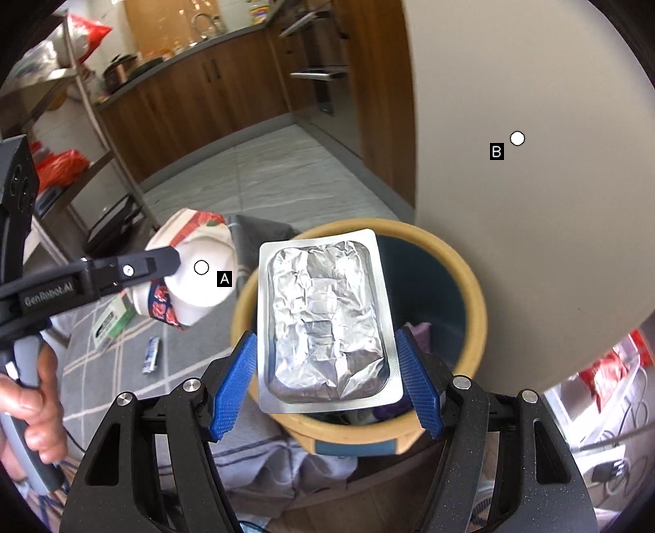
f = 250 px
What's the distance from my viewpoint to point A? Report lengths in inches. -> 5.6 in
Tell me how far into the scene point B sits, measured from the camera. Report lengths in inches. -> 5.3 in
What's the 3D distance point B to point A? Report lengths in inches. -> 9.7 in
